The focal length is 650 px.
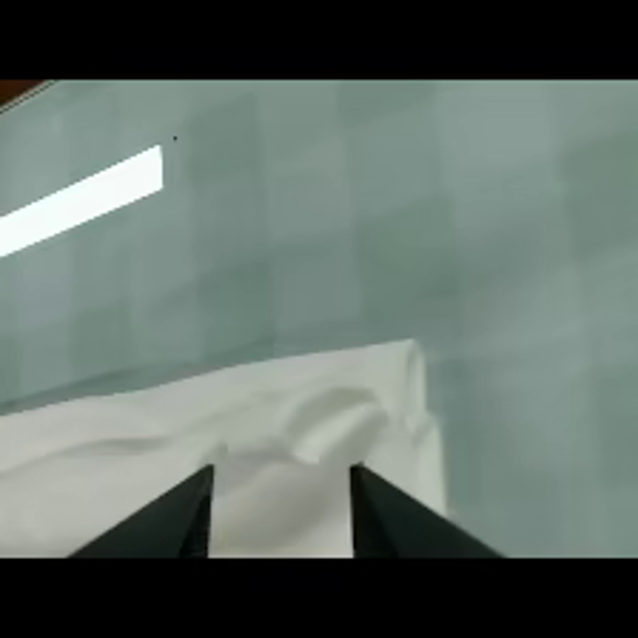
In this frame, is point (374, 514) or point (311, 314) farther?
point (311, 314)

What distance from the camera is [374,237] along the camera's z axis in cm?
26.0

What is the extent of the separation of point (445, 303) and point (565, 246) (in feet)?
0.146

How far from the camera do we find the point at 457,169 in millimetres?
245

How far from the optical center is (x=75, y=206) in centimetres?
34.8

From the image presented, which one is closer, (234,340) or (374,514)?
(374,514)

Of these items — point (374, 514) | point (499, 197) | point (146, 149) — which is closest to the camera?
point (374, 514)

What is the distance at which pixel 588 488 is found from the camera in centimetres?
21.6

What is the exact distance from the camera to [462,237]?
0.795 ft

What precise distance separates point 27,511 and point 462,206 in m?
0.247

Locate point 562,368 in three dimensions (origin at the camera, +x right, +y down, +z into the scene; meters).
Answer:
(0.097, 0.005, 0.223)

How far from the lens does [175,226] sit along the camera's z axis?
0.311m

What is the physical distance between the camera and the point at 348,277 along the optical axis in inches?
10.39

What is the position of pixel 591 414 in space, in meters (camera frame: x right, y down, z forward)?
(0.104, 0.020, 0.218)

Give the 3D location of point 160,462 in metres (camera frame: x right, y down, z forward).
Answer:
(-0.052, 0.048, 0.291)

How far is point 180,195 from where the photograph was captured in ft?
1.022

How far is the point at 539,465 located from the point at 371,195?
121 millimetres

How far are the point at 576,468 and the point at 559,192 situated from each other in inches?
3.73

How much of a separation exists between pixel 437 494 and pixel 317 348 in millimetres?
74

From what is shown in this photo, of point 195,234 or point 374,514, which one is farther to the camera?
point 195,234

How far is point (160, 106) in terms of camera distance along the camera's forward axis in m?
0.320

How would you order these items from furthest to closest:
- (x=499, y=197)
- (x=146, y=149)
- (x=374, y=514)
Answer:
(x=146, y=149) → (x=499, y=197) → (x=374, y=514)

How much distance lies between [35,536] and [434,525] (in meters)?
0.236
